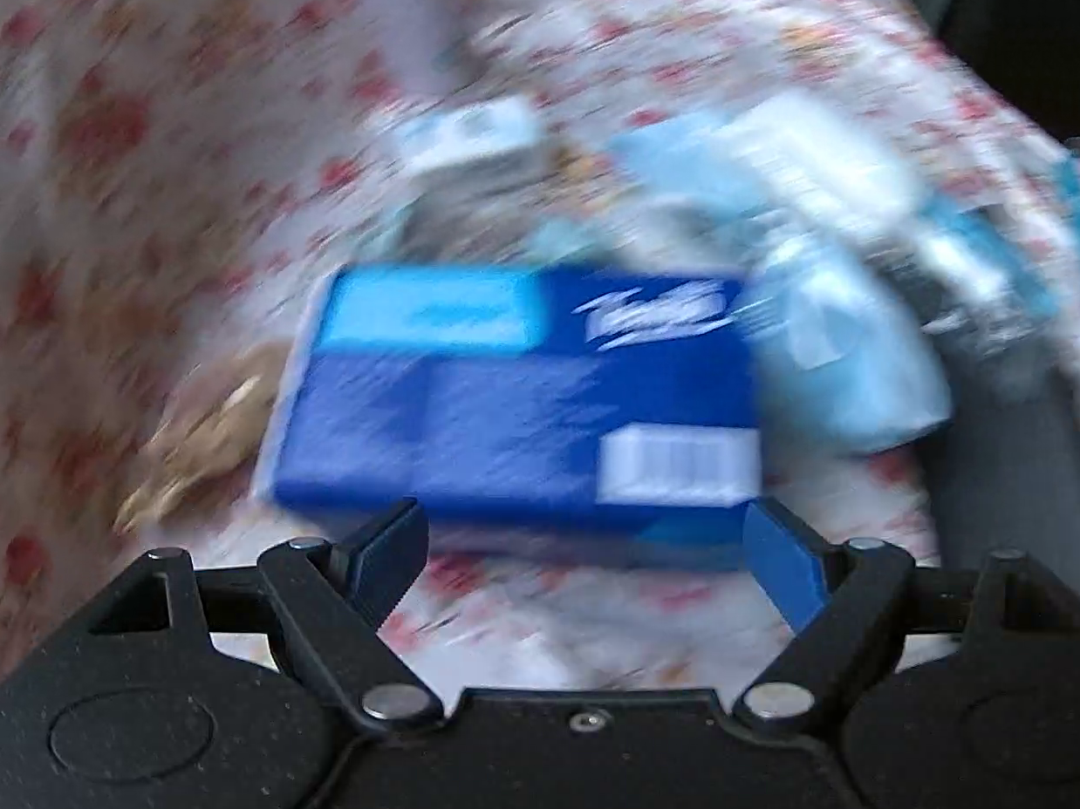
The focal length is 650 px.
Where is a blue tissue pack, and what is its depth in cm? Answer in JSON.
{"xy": [563, 413], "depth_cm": 18.6}
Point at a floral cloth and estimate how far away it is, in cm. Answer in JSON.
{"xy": [131, 150], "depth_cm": 24.8}
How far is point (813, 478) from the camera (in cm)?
23.2
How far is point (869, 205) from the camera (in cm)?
21.5
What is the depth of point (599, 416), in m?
0.185
